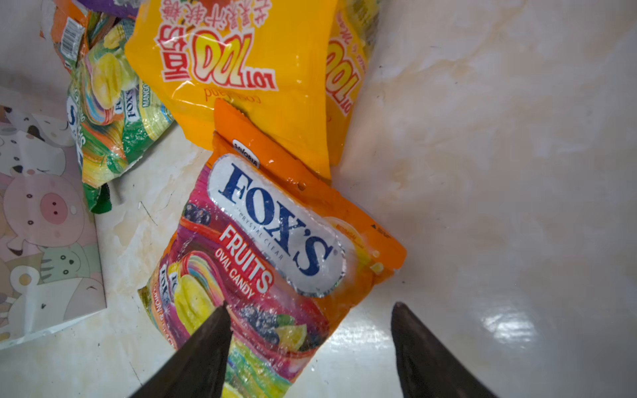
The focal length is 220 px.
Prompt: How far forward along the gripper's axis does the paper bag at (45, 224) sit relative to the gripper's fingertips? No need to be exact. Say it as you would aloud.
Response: Eleven centimetres

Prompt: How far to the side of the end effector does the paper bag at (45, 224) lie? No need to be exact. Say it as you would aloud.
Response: Twenty-four centimetres to the left

